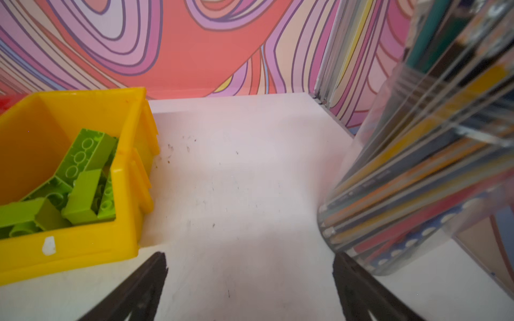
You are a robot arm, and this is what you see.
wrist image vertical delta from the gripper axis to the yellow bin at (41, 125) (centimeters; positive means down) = -3.1
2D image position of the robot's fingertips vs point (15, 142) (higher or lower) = lower
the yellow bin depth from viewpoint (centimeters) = 19.8
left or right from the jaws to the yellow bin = left
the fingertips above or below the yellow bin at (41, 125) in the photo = below
